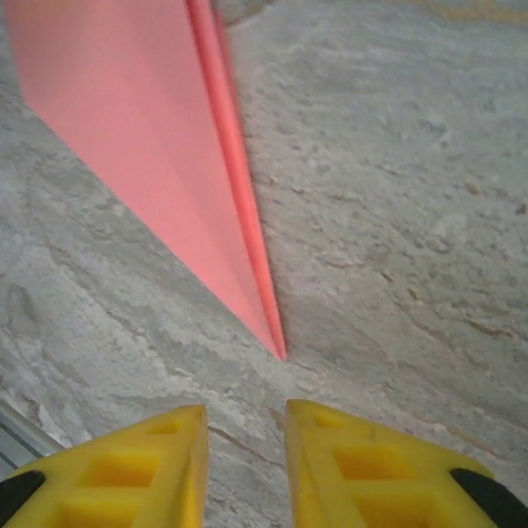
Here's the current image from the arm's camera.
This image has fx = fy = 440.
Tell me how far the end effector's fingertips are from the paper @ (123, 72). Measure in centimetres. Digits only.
10.9

